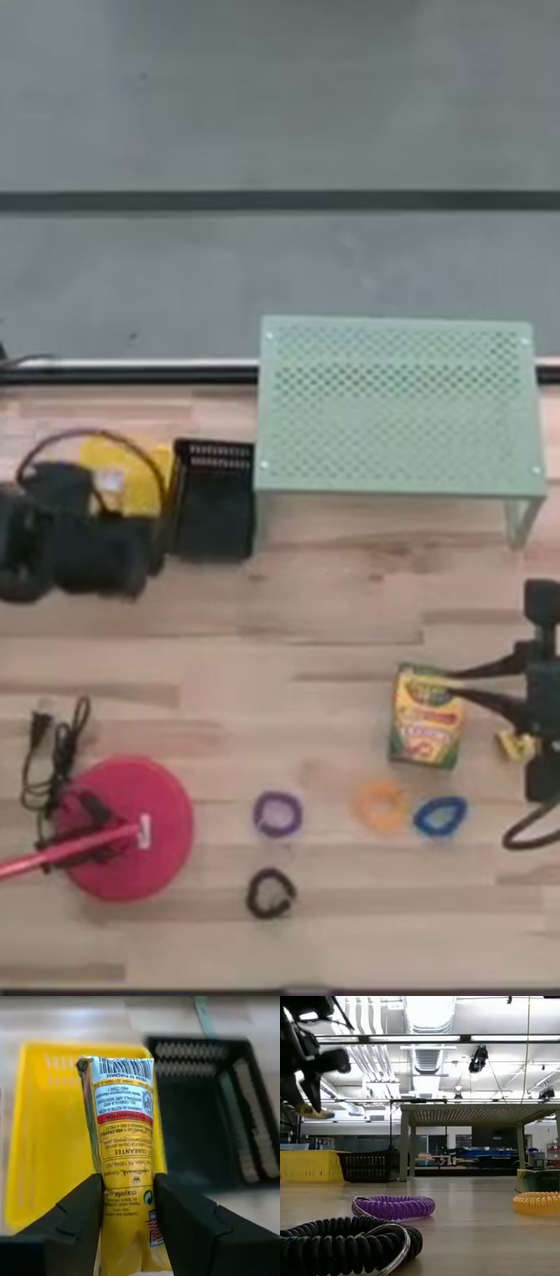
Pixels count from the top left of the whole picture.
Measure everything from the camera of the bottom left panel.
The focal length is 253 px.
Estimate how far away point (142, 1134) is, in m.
0.096
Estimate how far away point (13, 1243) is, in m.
0.034
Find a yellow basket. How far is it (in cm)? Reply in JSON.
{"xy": [42, 1144], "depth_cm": 23.4}
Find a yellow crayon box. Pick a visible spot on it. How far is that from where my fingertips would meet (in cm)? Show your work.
Where the fingertips would meet: pixel (129, 1182), depth: about 11.0 cm
Yellow crayon box: pixel (126, 1158), depth: about 9.3 cm
Ahead = object depth - fingertip depth = 9.3 - 11.0 = -1.7 cm
Right of the fingertips: about -0.3 cm
Down from the fingertips: about -1.2 cm
Total distance = sqrt(ahead^2 + right^2 + down^2) = sqrt((-1.7)^2 + (-0.3)^2 + (-1.2)^2) = 2.1 cm
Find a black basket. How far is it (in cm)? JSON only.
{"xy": [221, 1129], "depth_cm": 27.0}
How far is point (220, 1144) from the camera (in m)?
0.264
